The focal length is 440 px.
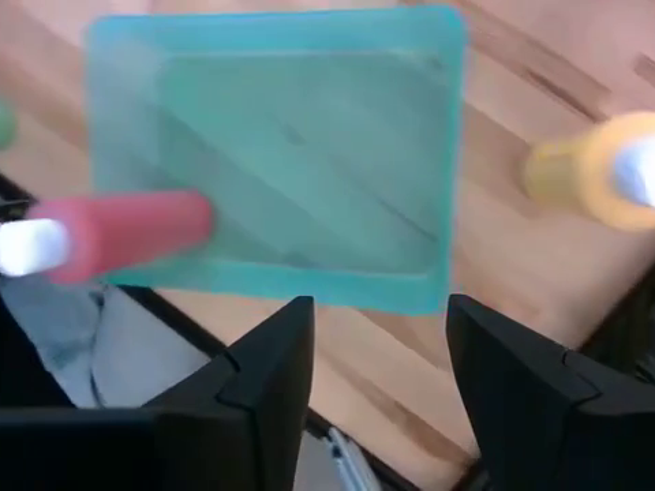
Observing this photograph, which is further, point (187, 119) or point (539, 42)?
point (187, 119)

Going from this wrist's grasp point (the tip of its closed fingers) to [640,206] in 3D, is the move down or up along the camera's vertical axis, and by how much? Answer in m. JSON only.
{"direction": "up", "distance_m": 0.034}

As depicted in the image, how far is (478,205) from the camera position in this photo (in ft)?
1.060

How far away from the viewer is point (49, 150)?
406 millimetres

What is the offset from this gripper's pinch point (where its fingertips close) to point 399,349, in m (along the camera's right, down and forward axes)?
(0.042, 0.066, 0.247)

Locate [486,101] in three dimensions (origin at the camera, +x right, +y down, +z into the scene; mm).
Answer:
(113, -102, 310)

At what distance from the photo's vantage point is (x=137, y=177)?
389 mm

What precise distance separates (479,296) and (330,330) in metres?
0.122

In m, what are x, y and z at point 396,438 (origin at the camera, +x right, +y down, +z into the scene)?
(0.058, 0.161, 0.368)

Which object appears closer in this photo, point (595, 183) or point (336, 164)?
point (595, 183)

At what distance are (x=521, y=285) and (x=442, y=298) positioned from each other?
59 mm

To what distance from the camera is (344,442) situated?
1.225 ft

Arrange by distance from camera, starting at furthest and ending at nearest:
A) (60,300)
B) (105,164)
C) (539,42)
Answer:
(60,300) → (105,164) → (539,42)

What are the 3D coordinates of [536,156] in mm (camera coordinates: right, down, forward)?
(136, -58, 280)

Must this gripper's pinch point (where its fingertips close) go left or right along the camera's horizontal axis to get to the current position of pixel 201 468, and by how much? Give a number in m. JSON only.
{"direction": "left", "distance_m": 0.028}

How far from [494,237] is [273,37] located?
226mm

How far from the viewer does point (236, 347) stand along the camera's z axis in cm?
7.9

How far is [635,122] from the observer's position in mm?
180

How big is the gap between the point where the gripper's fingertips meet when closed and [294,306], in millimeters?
25

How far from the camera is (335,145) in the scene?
1.124 feet

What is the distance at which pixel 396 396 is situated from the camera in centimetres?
36.3

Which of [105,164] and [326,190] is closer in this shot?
[326,190]

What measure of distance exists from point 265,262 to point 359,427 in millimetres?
160

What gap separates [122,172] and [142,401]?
33.0 centimetres

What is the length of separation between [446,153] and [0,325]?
63.1 cm

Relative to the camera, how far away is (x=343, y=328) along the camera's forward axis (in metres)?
0.365

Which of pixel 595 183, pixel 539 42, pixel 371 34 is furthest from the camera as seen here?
pixel 371 34
